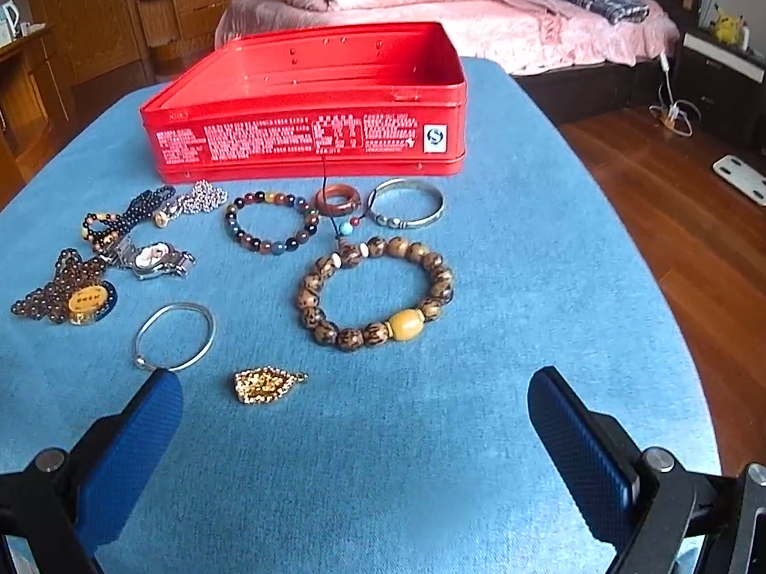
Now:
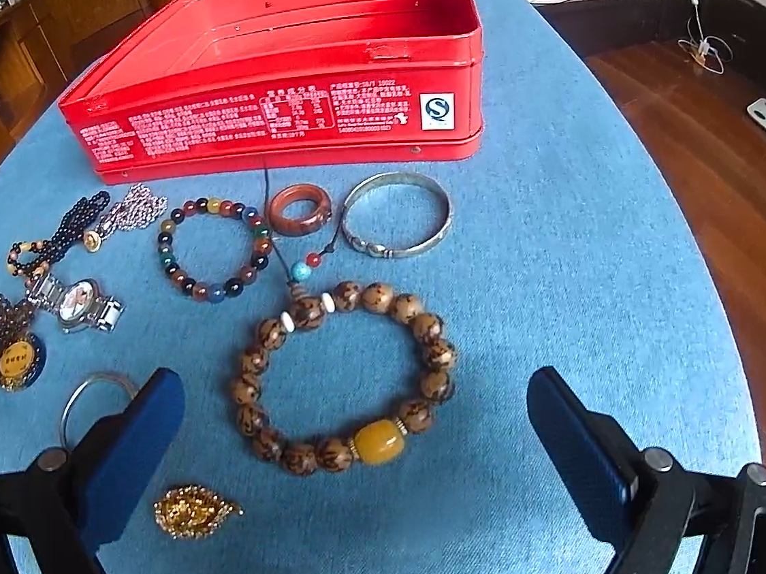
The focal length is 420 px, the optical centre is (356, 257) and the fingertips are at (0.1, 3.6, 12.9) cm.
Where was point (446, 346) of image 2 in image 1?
[446, 269]
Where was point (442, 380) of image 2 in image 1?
[446, 286]
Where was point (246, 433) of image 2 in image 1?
[310, 325]
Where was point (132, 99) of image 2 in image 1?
[208, 112]
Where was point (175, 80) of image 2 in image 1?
[245, 102]
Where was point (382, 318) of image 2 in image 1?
[401, 260]
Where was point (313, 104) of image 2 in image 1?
[349, 129]
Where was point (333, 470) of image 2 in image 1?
[375, 342]
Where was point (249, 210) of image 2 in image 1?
[299, 199]
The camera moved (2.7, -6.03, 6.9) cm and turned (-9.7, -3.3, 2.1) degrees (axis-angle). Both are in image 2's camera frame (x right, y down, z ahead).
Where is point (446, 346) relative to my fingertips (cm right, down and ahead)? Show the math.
In image 1: (446, 269)
Lens distortion: small
Corrected for the turn = (446, 269) rotated by (9.7, 3.3, -2.1) degrees = (472, 193)
Shift in y = 193 - 346 = -153 px
Pixels from centre = 193 - 257 = -64 px
Depth = (focal length × move down - pixels from centre × move ahead) / shift = (420 × (-6.03) - (-64) × 6.9) / (-153) = (-2532.6 - (-441.6)) / (-153) = -2091 / (-153) = 13.7 cm
Right of the camera = (x - centre x) × depth / focal length = (446 - 356) × 13.7 / 420 = 2.9 cm
Down from the camera = (y - centre y) × depth / focal length = (346 - 257) × 13.7 / 420 = 2.9 cm
From the fingertips = (right, down, depth) - fingertips = (2.9, 2.9, 13.7) - (0.1, 3.6, 12.9) = (2.8, -0.7, 0.8) cm
Between the fingers? maybe
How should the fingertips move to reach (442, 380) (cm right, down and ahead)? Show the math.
In image 1: (446, 286)
Lens distortion: small
Corrected for the turn = (446, 286) rotated by (9.7, 3.3, -2.1) degrees = (472, 211)
Shift in y = 211 - 380 = -169 px
Pixels from centre = 211 - 257 = -46 px
Depth = (focal length × move down - pixels from centre × move ahead) / shift = (420 × (-6.03) - (-46) × 6.9) / (-169) = (-2532.6 - (-317.4)) / (-169) = -2215.2 / (-169) = 13.1 cm
Right of the camera ≈ 2.8 cm
Down from the camera ≈ 4.0 cm
From the fingertips = (right, down, depth) - fingertips = (2.8, 4.0, 13.1) - (0.1, 3.6, 12.9) = (2.7, 0.4, 0.2) cm
Between the fingers? maybe
